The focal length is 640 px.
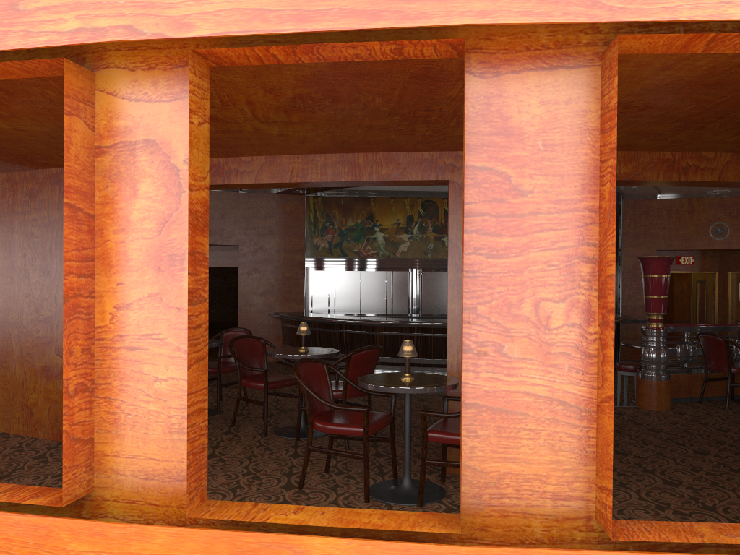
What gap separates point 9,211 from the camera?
18.1ft

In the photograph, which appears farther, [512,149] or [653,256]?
[653,256]

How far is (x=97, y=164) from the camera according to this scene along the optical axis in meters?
2.20

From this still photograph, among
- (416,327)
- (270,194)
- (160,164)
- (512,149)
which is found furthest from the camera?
(270,194)

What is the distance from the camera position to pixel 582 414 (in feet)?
6.52

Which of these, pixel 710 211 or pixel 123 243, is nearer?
pixel 123 243

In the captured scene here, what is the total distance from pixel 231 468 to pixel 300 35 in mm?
3345

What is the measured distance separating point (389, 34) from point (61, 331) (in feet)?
14.1

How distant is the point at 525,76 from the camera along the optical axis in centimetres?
199

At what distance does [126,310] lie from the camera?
2.18m

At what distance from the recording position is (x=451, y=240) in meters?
4.46

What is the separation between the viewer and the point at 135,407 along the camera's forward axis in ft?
7.15

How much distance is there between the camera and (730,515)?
3.72 metres

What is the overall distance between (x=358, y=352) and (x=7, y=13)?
3537mm

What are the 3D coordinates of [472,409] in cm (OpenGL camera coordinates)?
(32, -39, -202)

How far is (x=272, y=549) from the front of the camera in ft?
6.18

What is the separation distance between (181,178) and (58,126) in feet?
7.11

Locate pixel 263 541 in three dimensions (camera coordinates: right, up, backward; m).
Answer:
(-0.31, -0.75, -1.89)

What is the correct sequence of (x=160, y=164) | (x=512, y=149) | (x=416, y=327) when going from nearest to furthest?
(x=512, y=149), (x=160, y=164), (x=416, y=327)

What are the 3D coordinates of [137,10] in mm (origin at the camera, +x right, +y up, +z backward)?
(-699, 830, -1927)

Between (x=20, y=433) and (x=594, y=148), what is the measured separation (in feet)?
17.5

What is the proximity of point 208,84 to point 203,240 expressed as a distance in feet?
1.69

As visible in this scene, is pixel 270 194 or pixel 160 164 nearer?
pixel 160 164
